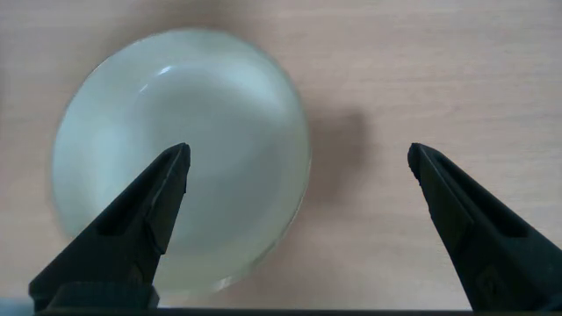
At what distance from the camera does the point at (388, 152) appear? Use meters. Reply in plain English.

From the viewpoint of this photo, the point at (388, 152) is 0.180m away.

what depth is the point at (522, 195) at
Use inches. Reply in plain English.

The point at (522, 195) sits 6.5in from the camera.

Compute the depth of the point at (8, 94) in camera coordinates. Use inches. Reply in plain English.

The distance from the camera to the point at (8, 94) is 8.7in.

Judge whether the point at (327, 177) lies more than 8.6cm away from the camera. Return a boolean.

True

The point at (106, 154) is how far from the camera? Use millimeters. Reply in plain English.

The estimated depth of the point at (106, 154) from the camera is 187mm.

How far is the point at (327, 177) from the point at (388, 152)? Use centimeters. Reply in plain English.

A string stretched from the point at (327, 177) to the point at (388, 152) would measure 4.2cm.

